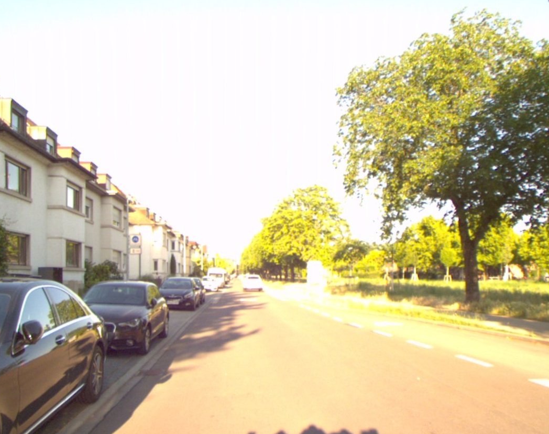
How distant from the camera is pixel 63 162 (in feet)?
74.0

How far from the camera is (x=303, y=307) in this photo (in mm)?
21785

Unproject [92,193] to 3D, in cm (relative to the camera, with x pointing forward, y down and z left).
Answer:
(2966, -145, 1150)

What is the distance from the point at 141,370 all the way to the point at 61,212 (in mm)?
16836

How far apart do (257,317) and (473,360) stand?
10.1 m

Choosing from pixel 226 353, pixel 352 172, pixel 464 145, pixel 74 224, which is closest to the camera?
pixel 226 353

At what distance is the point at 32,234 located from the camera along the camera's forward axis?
20740 millimetres

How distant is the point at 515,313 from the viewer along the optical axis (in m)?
15.1

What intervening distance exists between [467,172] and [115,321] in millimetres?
11970

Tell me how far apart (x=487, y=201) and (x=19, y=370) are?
687 inches

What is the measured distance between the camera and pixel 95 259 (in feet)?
97.9

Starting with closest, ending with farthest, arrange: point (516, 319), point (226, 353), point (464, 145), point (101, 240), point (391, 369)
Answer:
point (391, 369) < point (226, 353) < point (516, 319) < point (464, 145) < point (101, 240)

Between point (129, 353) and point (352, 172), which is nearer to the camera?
point (129, 353)

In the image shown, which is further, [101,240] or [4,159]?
[101,240]

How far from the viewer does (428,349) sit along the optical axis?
9896mm

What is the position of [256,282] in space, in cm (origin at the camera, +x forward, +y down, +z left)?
(4499, 627, 189)

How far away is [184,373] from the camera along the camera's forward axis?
791 cm

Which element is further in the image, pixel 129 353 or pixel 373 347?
pixel 373 347

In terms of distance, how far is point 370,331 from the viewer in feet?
42.5

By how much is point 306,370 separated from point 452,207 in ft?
42.7

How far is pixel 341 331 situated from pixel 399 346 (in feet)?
9.37

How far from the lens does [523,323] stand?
13.3 m

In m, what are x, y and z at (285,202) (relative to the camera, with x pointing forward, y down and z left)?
(58.01, -1.58, -1.13)
